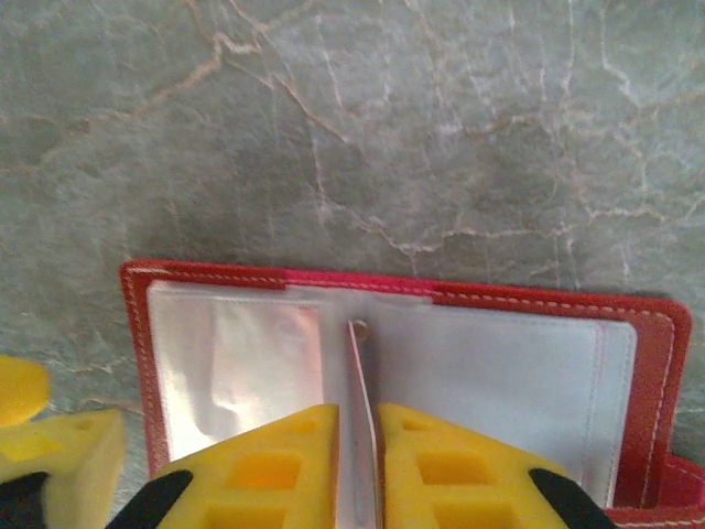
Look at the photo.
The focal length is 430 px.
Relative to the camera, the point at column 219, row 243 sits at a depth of 0.133m.
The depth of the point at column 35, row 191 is 0.151m.
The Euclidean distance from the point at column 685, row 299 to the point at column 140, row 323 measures 0.155m.
